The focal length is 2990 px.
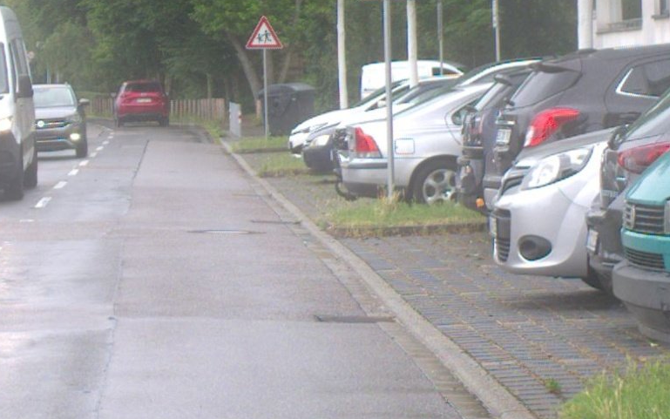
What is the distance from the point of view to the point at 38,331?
17.1m

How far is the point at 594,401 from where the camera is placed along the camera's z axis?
40.1 feet

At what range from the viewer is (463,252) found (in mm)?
23849

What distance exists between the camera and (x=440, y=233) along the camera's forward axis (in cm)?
2654

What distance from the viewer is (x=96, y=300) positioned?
772 inches

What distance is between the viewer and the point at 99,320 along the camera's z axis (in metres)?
17.9

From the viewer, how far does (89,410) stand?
13.0 m
